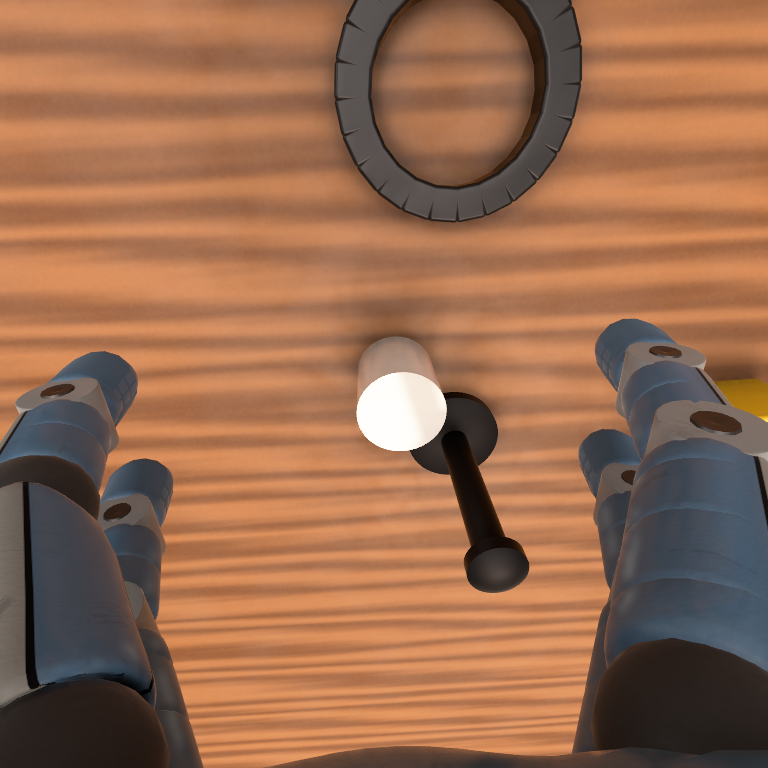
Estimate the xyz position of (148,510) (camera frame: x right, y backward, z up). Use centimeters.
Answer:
(-6.3, -11.8, -3.4)

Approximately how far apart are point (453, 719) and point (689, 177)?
47.7 centimetres

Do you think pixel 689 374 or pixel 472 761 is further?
pixel 689 374

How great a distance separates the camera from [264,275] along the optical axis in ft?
0.76

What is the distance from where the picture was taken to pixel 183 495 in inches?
11.51

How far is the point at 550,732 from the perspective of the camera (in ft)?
1.44

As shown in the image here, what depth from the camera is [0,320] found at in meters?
0.24

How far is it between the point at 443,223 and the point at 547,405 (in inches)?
5.09

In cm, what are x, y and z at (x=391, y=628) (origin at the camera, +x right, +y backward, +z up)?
(0.6, -35.9, -20.0)

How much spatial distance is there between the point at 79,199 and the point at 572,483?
33.1 cm

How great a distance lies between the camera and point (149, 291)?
234 mm

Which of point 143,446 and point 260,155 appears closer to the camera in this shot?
point 260,155

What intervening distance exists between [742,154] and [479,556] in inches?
9.16

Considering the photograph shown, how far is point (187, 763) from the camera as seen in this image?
6.9 centimetres

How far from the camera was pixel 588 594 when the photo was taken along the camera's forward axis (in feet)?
1.15

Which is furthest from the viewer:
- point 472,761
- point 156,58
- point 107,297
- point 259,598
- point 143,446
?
point 259,598

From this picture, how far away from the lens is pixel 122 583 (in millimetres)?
60

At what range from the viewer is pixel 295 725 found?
1.356ft

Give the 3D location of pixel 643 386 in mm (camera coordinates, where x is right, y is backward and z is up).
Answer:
(55, -94, -1)

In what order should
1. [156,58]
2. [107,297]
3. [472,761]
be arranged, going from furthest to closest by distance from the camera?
[107,297], [156,58], [472,761]

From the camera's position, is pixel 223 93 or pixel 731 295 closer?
pixel 223 93

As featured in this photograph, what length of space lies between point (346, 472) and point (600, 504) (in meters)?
0.19

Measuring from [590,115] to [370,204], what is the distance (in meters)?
0.11
